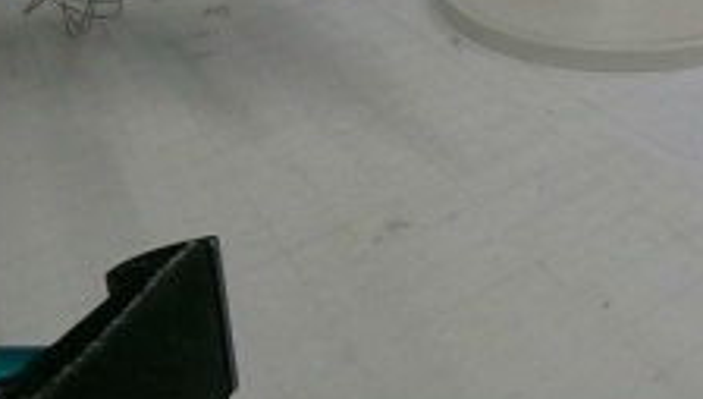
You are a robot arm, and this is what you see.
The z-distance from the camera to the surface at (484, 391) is 18.7 cm.
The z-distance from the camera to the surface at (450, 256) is 23.4 cm.
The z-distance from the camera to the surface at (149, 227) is 28.0 cm.
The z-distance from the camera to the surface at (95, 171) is 31.9 cm.
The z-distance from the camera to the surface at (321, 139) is 30.8 cm.
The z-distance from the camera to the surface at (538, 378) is 18.6 cm.
